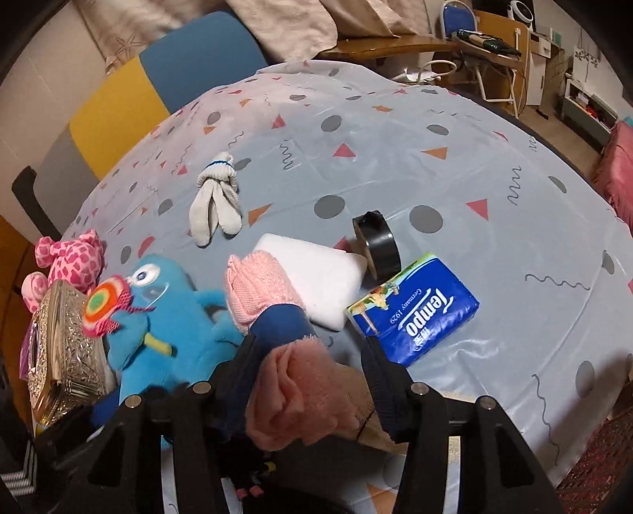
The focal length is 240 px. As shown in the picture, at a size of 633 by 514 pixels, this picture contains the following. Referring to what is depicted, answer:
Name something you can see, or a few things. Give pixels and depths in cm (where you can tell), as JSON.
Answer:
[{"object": "black tape roll", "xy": [378, 245], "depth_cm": 14.4}, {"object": "dark blue band", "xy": [285, 328]}, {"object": "blue Tempo tissue pack", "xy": [415, 308], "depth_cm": 13.5}, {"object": "white sponge", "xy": [317, 277], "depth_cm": 16.7}]

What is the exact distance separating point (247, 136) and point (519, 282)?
40.1cm

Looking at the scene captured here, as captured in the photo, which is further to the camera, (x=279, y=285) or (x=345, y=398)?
(x=279, y=285)

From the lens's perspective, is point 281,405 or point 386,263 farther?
point 386,263

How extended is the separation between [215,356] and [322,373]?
8.5cm

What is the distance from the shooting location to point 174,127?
0.465 meters

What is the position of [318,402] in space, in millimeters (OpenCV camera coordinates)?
(3, 52, 90)

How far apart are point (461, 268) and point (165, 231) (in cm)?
35.1

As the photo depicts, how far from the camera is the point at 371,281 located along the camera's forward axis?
17.9 cm

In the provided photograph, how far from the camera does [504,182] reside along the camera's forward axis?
0.186 meters

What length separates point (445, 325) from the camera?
0.413 feet

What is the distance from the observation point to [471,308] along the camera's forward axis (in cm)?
12.5

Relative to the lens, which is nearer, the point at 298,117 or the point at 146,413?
the point at 146,413

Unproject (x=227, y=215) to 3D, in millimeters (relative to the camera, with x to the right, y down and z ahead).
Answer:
(-88, -64, 242)

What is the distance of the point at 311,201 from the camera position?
0.240 m

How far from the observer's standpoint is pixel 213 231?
0.847 feet

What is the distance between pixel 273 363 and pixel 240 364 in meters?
0.016

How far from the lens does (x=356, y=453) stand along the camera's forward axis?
124 mm
